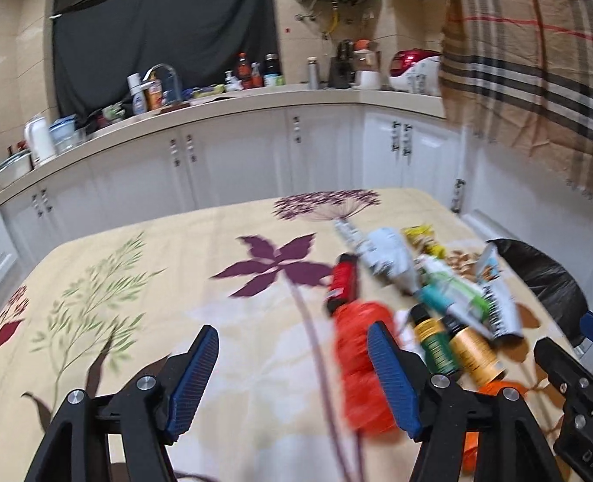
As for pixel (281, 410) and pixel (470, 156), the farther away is pixel (470, 156).
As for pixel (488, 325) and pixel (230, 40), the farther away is pixel (230, 40).
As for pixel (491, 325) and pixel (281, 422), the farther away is pixel (491, 325).
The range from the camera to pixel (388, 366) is 0.089 m.
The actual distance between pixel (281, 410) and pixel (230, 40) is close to 1.758 m.
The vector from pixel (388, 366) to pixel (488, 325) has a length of 0.156 m.
